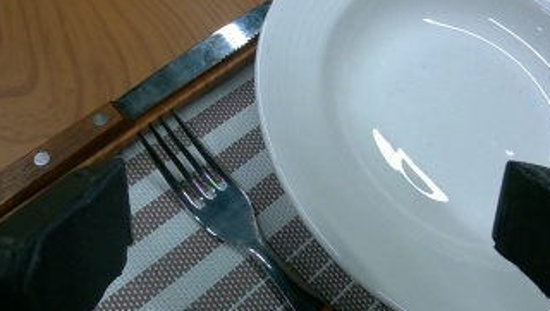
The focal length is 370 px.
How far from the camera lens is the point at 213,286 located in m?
0.155

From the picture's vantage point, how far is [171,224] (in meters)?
0.162

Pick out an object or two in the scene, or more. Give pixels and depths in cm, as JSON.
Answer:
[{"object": "round white ceramic plate", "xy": [446, 114], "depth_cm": 18.8}, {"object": "wooden-handled knife", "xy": [138, 100], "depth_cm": 16.9}, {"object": "brown-and-white striped placemat", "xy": [198, 284], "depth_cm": 15.5}]

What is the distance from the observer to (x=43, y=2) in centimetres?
18.8

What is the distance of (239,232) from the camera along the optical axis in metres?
0.161

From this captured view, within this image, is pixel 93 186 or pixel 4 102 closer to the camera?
pixel 93 186

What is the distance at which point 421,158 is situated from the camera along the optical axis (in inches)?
7.02

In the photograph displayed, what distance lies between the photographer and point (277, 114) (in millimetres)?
149

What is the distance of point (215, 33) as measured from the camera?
18.8 cm

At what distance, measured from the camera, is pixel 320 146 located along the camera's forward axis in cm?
15.2

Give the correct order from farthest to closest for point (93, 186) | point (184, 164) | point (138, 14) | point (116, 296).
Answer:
point (138, 14), point (184, 164), point (116, 296), point (93, 186)

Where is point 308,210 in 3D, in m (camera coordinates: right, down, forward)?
(0.012, 0.020, 0.135)

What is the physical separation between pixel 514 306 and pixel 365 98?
106 mm

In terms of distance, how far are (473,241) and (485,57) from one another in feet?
0.340

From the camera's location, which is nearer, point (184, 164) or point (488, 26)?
point (184, 164)

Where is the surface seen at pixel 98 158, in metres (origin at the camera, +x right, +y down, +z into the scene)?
(-0.074, 0.001, 0.158)

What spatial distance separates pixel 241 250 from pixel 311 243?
1.22 inches

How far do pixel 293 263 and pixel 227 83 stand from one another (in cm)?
9.3
